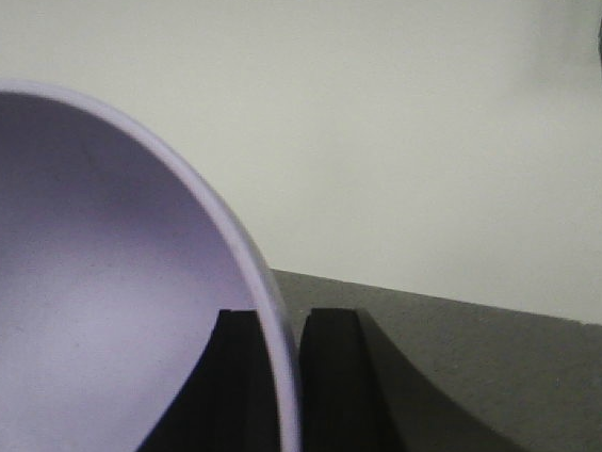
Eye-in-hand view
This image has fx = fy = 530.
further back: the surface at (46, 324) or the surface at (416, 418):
the surface at (46, 324)
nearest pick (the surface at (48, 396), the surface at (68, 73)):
the surface at (48, 396)
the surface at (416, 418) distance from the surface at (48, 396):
13.0 cm
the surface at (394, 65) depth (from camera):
60.0 cm
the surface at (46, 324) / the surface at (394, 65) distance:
52.1 cm
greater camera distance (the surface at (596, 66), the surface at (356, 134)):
the surface at (356, 134)
